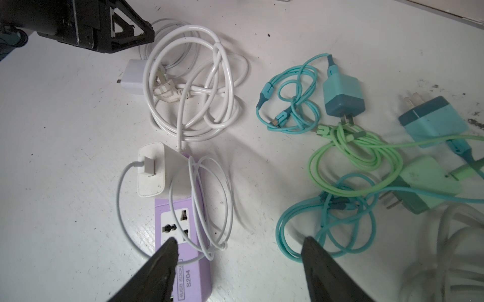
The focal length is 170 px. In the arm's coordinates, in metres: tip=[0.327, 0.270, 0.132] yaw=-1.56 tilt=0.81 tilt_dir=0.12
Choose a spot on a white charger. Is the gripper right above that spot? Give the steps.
White charger: pixel (154, 170)
Going straight down, the gripper lands at: (250, 226)
Error right in the image ~ -0.079 m
Error up in the image ~ 0.049 m
Image right, in the arm's axes = (cos(yaw), sin(yaw)) = (cos(-1.56), sin(-1.56)) = (0.011, -1.000)
Image up, in the arm's axes = (-sin(yaw), cos(yaw)) = (1.000, 0.011)
Move = error right * image right + error up * image up = -0.079 * (0.011, -1.000) + 0.049 * (1.000, 0.011) = (0.048, 0.080) m
New position = tip + move = (0.327, 0.270) + (0.048, 0.080) = (0.375, 0.350) m
Length of the move = sqrt(0.048**2 + 0.080**2) = 0.093 m
Lined up (within 0.02 m)? 0.093 >= 0.02, so no
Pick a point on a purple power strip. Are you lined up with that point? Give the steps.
Purple power strip: pixel (199, 274)
Going straight down, the gripper lands at: (250, 226)
Error right in the image ~ -0.051 m
Error up in the image ~ -0.041 m
Image right, in the arm's axes = (cos(yaw), sin(yaw)) = (cos(-1.56), sin(-1.56)) = (0.011, -1.000)
Image up, in the arm's axes = (-sin(yaw), cos(yaw)) = (1.000, 0.011)
Move = error right * image right + error up * image up = -0.051 * (0.011, -1.000) + (-0.041) * (1.000, 0.011) = (-0.042, 0.051) m
New position = tip + move = (0.327, 0.270) + (-0.042, 0.051) = (0.285, 0.321) m
Length of the move = sqrt((-0.042)**2 + 0.051**2) = 0.066 m
Lined up (within 0.02 m)? 0.066 >= 0.02, so no
